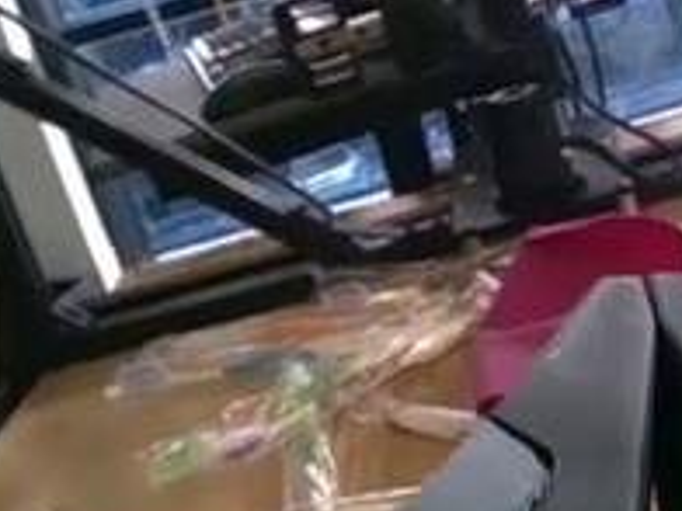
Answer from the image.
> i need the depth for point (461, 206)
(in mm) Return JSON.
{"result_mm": 790}
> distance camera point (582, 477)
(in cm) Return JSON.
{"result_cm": 6.7}
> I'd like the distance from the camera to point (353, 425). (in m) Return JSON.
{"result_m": 0.585}
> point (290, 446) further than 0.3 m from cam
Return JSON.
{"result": true}
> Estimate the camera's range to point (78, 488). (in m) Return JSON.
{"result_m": 0.625}
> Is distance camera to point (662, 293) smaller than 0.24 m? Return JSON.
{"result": true}
